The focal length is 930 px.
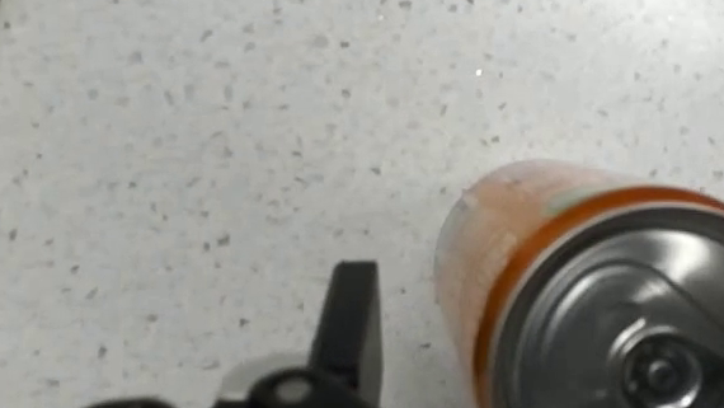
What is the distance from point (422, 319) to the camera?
0.25 m

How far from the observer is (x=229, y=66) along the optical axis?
0.25 meters

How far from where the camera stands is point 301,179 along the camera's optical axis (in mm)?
251

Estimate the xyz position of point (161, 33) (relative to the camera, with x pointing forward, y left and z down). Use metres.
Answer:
(0.247, 0.051, -0.044)

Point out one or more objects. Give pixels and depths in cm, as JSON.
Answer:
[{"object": "round silvery lid", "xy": [649, 337], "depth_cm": 15.4}]

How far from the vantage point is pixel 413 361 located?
255 millimetres

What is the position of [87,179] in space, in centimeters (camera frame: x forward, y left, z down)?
(25.0, 7.1, -0.6)

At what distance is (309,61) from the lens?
24.8 cm

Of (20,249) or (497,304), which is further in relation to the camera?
(20,249)

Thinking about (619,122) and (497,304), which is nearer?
(497,304)

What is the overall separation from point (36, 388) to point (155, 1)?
0.348 feet

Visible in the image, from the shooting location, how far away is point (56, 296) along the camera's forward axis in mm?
253

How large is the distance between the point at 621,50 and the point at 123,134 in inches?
5.28

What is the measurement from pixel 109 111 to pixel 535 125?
0.367ft

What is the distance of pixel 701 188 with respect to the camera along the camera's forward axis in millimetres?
252

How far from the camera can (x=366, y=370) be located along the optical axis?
0.444ft

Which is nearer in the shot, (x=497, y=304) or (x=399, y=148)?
(x=497, y=304)

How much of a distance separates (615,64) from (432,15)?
0.05 meters
